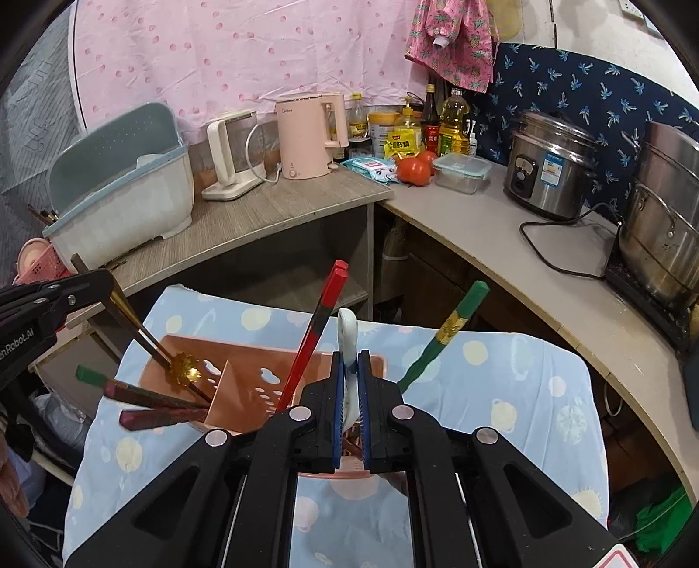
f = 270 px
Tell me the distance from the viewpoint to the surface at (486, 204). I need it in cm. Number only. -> 59.4
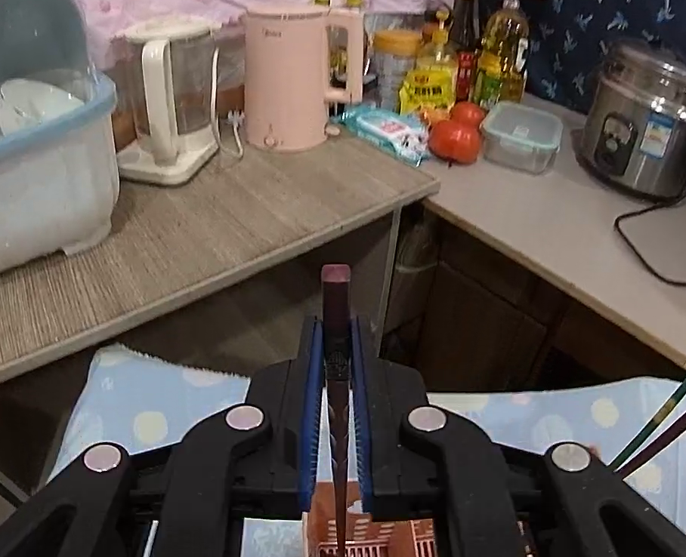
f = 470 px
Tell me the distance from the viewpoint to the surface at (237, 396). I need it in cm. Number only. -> 43.5
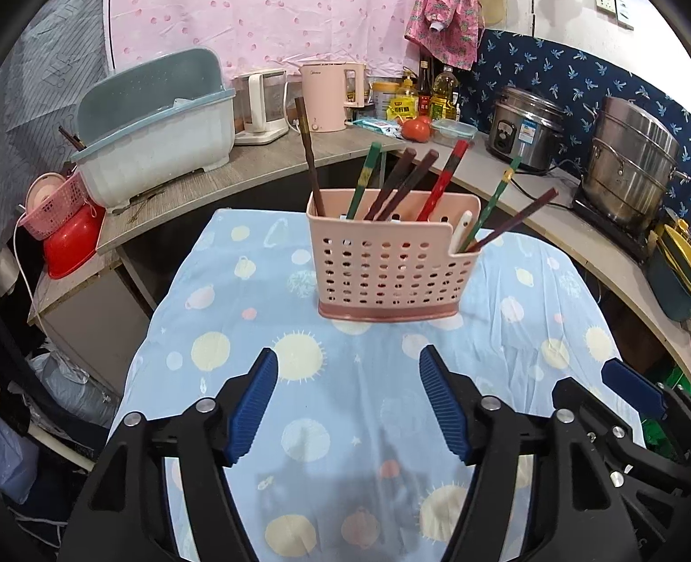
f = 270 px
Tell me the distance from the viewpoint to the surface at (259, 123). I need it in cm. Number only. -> 62.8
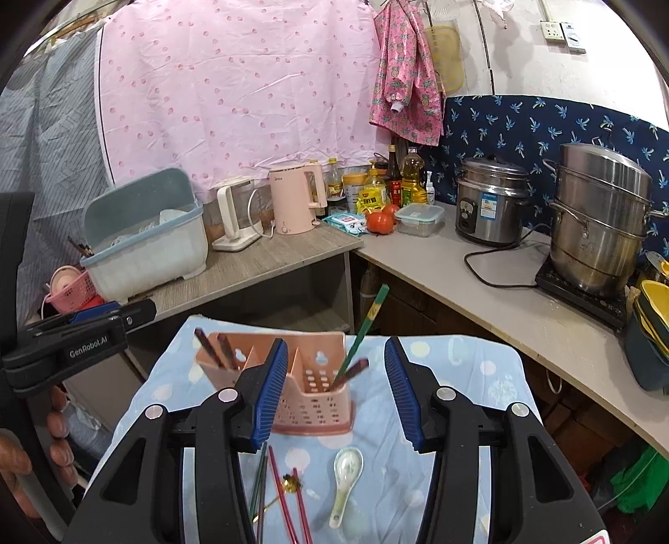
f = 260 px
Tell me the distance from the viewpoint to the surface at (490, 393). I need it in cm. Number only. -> 32.3
